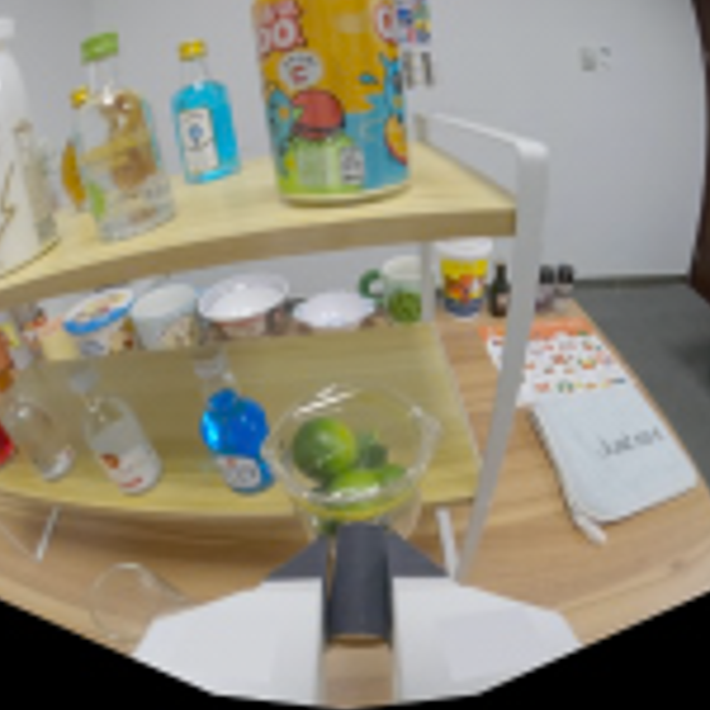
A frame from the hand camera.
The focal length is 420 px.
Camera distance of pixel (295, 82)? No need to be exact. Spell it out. Twelve centimetres.
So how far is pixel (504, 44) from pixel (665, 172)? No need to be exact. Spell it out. One hundred twenty-seven centimetres.
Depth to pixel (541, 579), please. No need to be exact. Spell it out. Thirty-two centimetres.
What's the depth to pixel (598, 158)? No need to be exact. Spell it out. One hundred seventy-five centimetres.
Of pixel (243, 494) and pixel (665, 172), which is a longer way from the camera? Pixel (665, 172).
